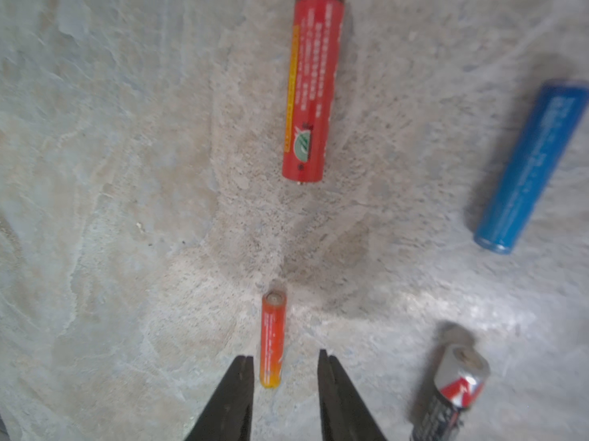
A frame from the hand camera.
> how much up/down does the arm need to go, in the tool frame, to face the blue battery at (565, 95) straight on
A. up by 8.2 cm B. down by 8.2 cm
A. up by 8.2 cm
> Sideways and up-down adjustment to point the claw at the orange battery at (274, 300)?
Left by 0.6 cm, up by 0.7 cm.
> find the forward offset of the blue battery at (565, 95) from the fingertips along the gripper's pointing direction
0.6 cm.
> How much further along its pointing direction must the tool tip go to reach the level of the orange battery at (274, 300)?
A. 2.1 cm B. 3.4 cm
A. 2.1 cm
